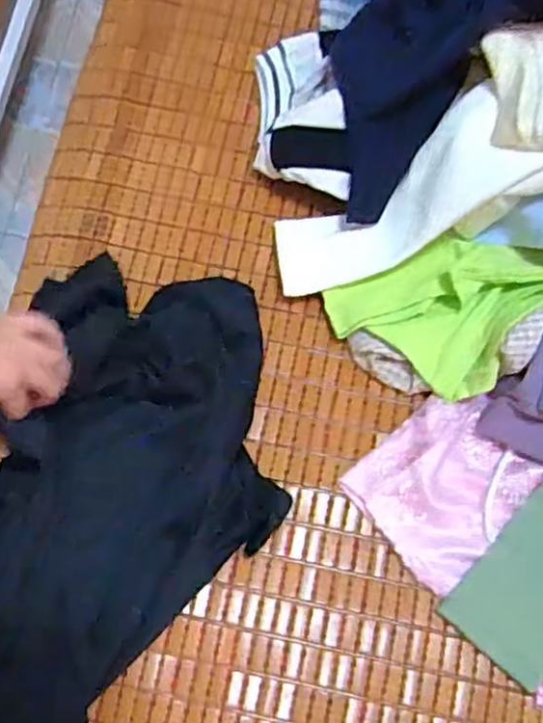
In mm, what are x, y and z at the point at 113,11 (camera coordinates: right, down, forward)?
(-165, -344, 754)

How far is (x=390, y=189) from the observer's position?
0.664 metres

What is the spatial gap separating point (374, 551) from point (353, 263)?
259 millimetres

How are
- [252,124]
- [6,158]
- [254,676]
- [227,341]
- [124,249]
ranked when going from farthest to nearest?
[6,158] > [252,124] > [124,249] > [227,341] > [254,676]

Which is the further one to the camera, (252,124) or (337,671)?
(252,124)

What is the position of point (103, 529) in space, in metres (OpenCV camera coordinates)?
(-0.138, 0.141, 0.536)

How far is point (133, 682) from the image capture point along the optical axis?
0.505 metres

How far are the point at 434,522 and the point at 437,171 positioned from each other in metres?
0.303

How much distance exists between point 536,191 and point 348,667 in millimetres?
418

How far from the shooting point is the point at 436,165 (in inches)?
25.35

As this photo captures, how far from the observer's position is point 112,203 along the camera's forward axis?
680mm

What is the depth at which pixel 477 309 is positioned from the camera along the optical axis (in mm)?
623

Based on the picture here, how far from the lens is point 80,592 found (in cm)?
51.6

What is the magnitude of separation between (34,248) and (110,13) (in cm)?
26.4

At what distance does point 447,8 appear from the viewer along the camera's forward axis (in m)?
0.695

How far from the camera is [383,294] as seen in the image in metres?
0.641

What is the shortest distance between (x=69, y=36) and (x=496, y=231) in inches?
41.37

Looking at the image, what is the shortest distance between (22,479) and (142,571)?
12.3 centimetres

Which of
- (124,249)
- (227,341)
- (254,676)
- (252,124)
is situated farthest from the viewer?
(252,124)

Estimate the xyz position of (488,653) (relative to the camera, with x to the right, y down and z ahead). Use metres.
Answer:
(0.177, 0.242, 0.543)

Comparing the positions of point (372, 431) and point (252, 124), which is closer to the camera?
point (372, 431)

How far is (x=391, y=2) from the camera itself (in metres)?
0.790
